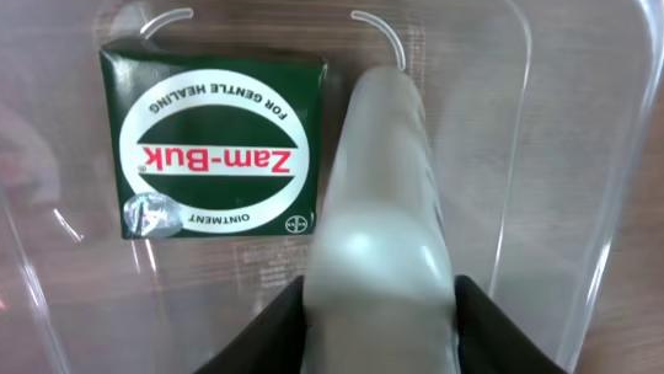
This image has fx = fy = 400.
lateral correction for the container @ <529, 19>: 6.5 centimeters to the right
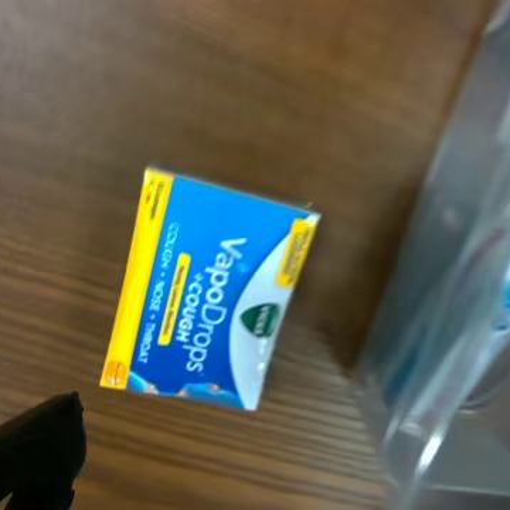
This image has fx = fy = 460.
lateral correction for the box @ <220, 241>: 4.0 centimeters to the left
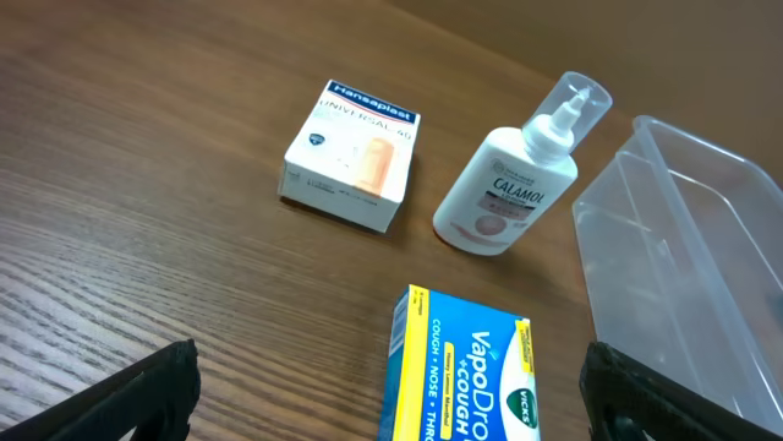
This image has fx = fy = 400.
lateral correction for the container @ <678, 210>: 18.2 centimeters to the right
